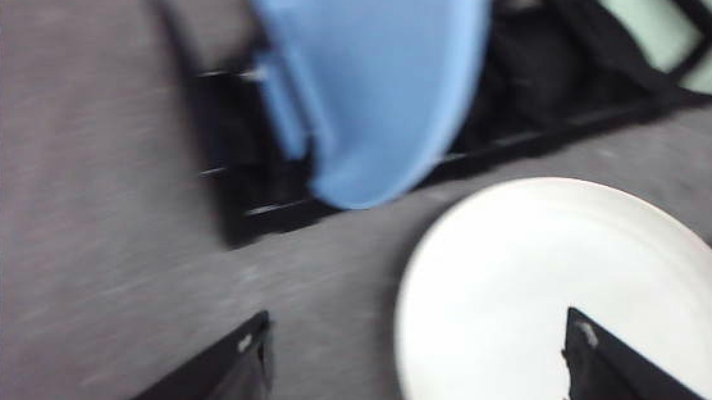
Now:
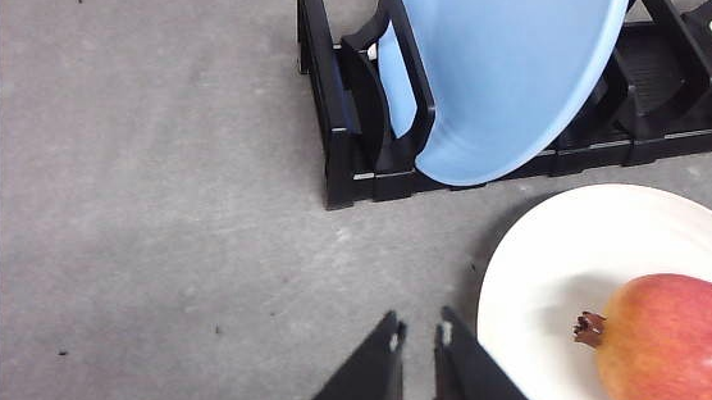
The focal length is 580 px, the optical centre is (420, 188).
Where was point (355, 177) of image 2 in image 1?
[251, 213]
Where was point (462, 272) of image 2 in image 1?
[382, 295]
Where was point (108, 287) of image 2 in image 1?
out of view
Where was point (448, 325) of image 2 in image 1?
on the gripper
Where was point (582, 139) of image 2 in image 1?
[487, 137]
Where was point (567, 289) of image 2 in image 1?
[491, 293]
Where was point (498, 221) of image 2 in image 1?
[413, 235]
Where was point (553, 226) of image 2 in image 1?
[469, 231]
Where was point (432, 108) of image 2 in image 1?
[317, 131]
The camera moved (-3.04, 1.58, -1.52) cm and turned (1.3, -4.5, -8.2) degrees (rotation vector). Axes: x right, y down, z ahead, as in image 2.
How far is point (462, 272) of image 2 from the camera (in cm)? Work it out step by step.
Same point in image 1: (382, 295)
Lens distortion: small
With the camera's turn undone = (382, 295) rotated by (-1.3, 4.5, 8.2) degrees = (412, 305)
Shift in x = 412 - 462 = -50 px
Pixels from centre = 412 - 420 = -8 px
Depth = (focal length * move right - pixels from centre * move ahead) / shift = (580 * (-3.04) - (-8) * (-1.52)) / (-50) = (-1763.2 - 12.16) / (-50) = -1775.36 / (-50) = 35.5 cm
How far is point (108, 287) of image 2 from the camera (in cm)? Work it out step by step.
Same point in image 1: out of view, so can't triangulate
Depth ≈ 30.9 cm
